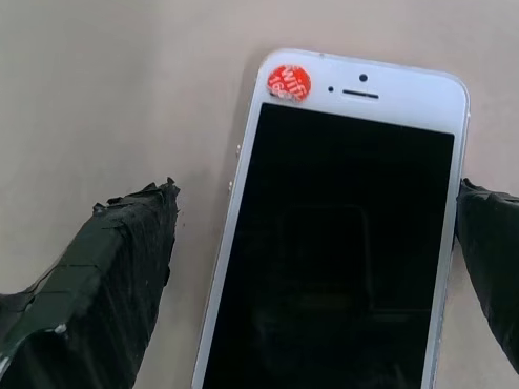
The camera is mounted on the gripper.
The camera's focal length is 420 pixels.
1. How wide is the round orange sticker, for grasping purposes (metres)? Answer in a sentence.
The physical width of the round orange sticker comes out to 0.011 metres.
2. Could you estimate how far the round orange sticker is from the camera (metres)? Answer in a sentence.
The round orange sticker sits 0.110 metres from the camera.
